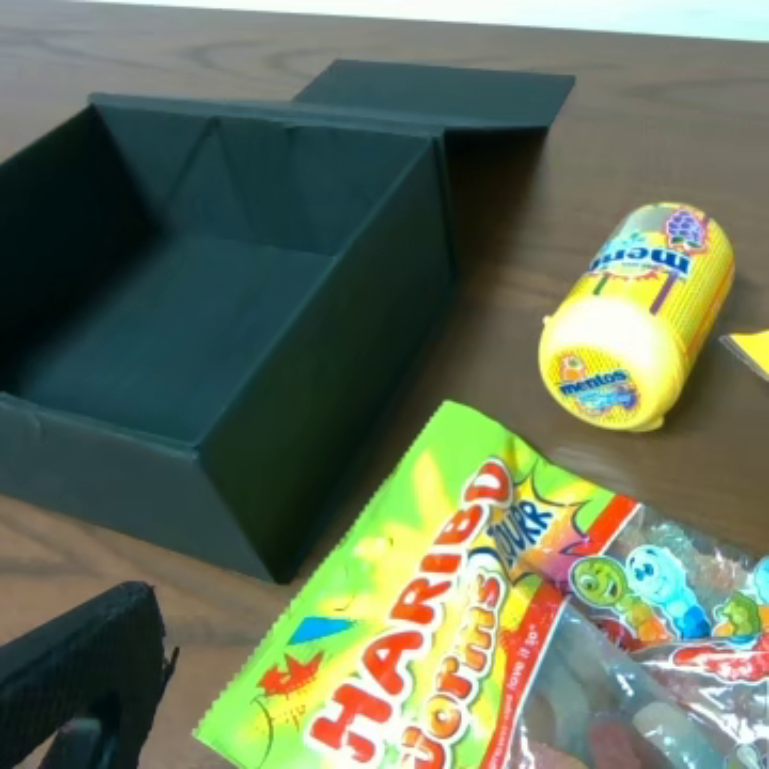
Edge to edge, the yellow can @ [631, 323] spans 0.053 metres.
